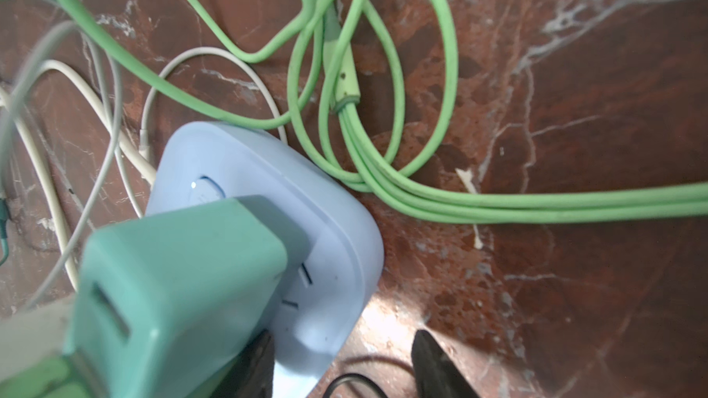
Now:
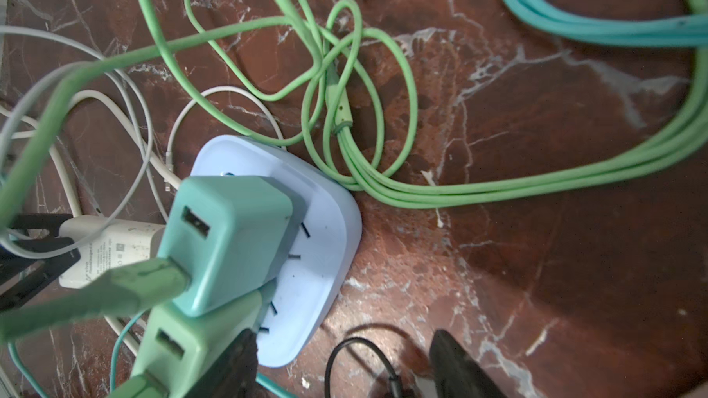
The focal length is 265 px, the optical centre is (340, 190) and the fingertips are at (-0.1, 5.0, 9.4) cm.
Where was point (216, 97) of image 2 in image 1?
[187, 62]
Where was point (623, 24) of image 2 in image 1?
out of view
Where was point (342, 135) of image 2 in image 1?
[344, 115]
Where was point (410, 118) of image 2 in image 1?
[445, 91]
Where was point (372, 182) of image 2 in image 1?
[385, 183]
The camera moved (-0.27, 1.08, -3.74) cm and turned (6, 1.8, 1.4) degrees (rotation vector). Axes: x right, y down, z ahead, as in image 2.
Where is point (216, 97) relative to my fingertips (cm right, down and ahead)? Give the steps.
In image 1: (187, 62)
Lens distortion: small
Without the rotation = (187, 62) rotated by (-6, -1.8, -1.4) degrees = (180, 96)
Disparity in x = 180 − 216 = -36 px
Pixels from centre = 180 − 340 = -160 px
Depth = (focal length × move right − pixels from centre × move ahead) ÷ disparity = (265 × (-0.27) − (-160) × (-3.74)) ÷ (-36) = (-71.55 − 598.4) ÷ (-36) = -669.95 ÷ (-36) = 18.6 cm
Right of the camera ≈ -8.8 cm
Down from the camera ≈ -6.1 cm
From the fingertips = (right, down, depth) − fingertips = (-8.8, -6.1, 18.6) − (-0.1, 5.0, 9.4) = (-8.7, -11.1, 9.2) cm
Between the fingers? no
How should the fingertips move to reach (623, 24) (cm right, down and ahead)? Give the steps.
In image 1: out of view, so can't triangulate
Depth by eye ≈ 9.4 cm
Right of the camera ≈ 10.1 cm
Down from the camera ≈ -5.5 cm
From the fingertips = (right, down, depth) − fingertips = (10.1, -5.5, 9.4) − (-0.1, 5.0, 9.4) = (10.2, -10.5, 0.0) cm
Between the fingers? no
